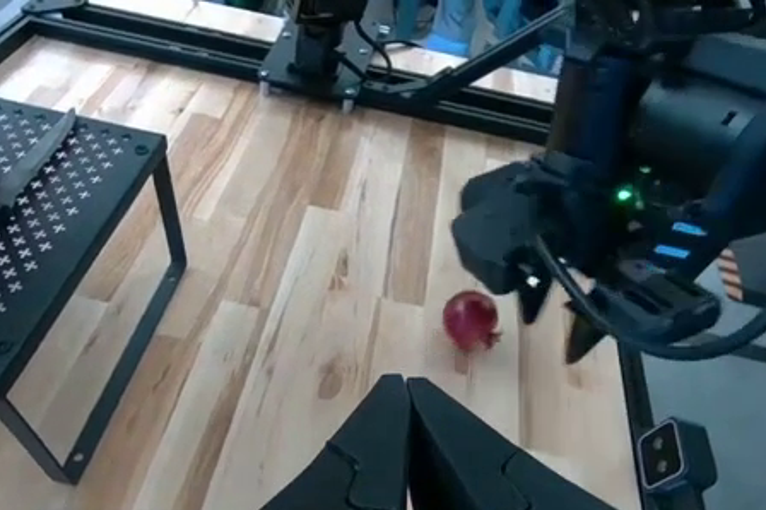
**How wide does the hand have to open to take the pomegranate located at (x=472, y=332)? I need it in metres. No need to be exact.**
0.04 m

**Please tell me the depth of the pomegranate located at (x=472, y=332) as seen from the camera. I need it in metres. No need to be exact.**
0.47 m

